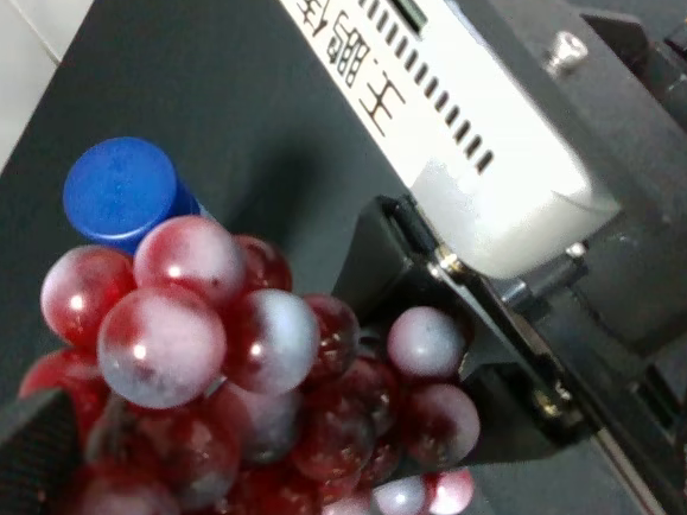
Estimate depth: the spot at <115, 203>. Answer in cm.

29.2 cm

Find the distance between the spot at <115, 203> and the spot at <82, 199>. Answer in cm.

1.4 cm

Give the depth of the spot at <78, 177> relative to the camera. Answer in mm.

298 mm

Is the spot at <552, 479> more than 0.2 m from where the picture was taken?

yes

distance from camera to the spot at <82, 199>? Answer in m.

0.294 m

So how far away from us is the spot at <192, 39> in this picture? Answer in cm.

51.3 cm

